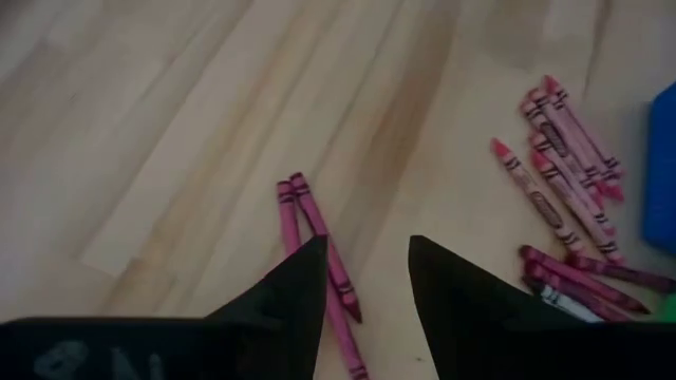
Would it be false to say the pink crayon at pixel (608, 293) is to the left of the thin magenta wax crayon at pixel (353, 360) from the camera's view?
=> yes
If the thin magenta wax crayon at pixel (353, 360) stays put and the maroon crayon at pixel (644, 279) is nudged sideways toward it, is the maroon crayon at pixel (644, 279) nudged left or right?
=> left
If grasping right here misses the maroon crayon at pixel (644, 279), was the gripper too far to the left or right in the camera view?
=> left
After turning the picture upside down, would the thin magenta wax crayon at pixel (353, 360) end up nearer the bottom edge than the pink crayon at pixel (608, 293)?
=> no
A curtain is lowered over the photo from its top edge. Which of the maroon crayon at pixel (644, 279) or the thin magenta wax crayon at pixel (353, 360) gets covered first?
=> the maroon crayon
